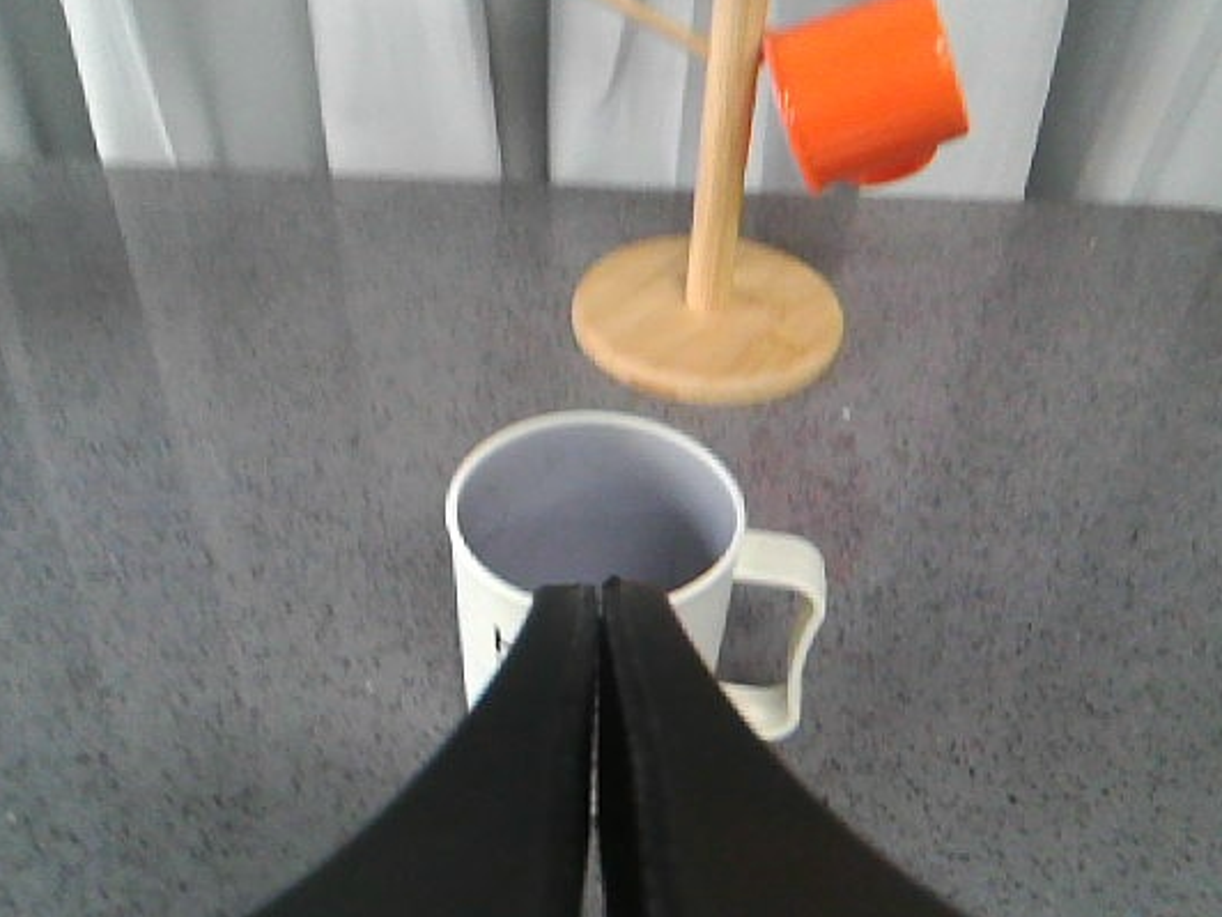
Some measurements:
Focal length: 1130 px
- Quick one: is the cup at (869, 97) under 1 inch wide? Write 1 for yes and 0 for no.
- 0
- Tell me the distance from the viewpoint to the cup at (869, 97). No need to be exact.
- 45 centimeters
